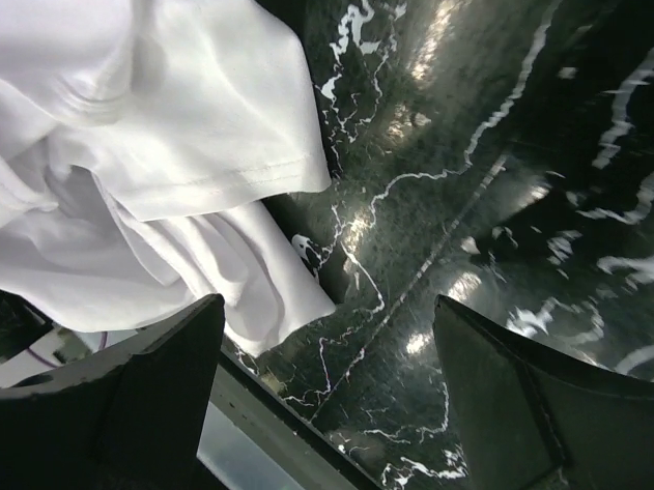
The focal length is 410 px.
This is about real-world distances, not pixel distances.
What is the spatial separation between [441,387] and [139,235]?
183mm

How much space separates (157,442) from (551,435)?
0.08 metres

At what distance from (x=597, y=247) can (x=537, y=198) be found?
0.02 metres

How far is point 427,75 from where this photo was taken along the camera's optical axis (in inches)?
4.81

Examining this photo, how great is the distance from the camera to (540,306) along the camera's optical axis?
14.2 centimetres

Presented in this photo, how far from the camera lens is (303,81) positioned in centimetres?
14.8

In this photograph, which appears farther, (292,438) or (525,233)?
(292,438)

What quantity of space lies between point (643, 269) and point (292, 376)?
246 millimetres

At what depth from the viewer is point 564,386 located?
6.6 centimetres

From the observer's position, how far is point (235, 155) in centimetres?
18.3

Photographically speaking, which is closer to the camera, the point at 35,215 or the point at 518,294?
the point at 518,294

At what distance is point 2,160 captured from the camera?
190 millimetres

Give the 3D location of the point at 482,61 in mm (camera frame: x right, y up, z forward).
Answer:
(43, 51, 111)

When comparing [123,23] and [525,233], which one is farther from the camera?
[123,23]

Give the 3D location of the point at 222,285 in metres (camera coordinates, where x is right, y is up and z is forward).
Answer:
(-0.053, -0.020, 0.205)

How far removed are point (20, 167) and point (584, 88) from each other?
0.786ft

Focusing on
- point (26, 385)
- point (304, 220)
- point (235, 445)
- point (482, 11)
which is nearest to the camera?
point (26, 385)

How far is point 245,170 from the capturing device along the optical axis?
18.6 centimetres

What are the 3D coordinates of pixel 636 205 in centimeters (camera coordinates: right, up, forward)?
(8.3, 1.1, 10.7)

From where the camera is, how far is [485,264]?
0.482 feet

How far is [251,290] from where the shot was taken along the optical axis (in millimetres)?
210

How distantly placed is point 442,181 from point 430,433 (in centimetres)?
16.3

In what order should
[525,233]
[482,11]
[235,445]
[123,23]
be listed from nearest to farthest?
[482,11] < [525,233] < [123,23] < [235,445]
